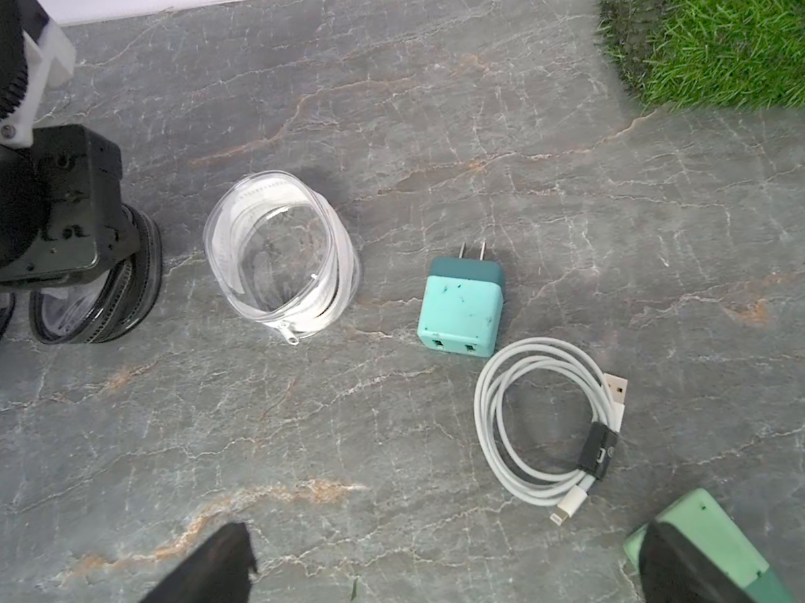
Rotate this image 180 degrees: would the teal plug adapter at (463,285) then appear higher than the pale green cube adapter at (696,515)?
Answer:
no
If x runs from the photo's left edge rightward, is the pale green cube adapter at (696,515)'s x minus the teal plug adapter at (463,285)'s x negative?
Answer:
no
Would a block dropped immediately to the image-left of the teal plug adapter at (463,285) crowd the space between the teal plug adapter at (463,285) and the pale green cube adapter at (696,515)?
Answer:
no
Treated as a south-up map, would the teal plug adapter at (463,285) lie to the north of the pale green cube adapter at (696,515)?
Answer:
no
